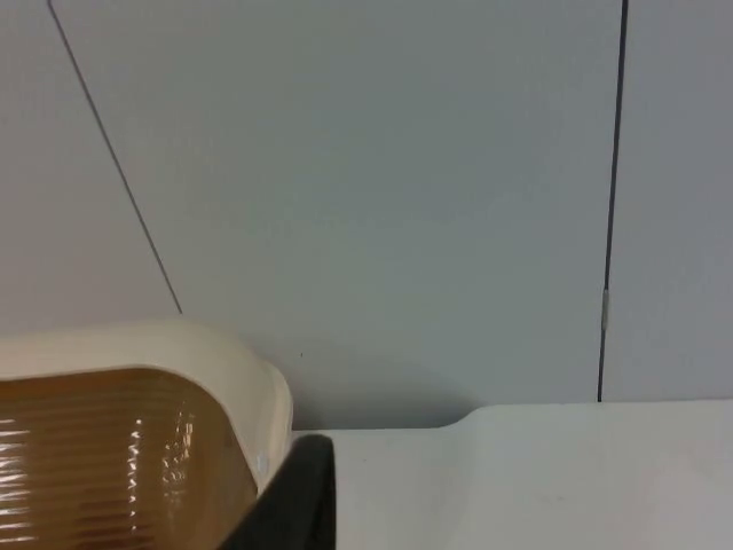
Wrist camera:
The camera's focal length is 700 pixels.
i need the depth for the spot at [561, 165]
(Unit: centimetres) 53
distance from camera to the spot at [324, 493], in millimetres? 93
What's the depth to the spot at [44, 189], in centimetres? 60
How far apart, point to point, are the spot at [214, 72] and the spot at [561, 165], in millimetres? 267
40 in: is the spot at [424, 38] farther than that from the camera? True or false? false
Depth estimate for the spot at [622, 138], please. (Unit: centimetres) 51
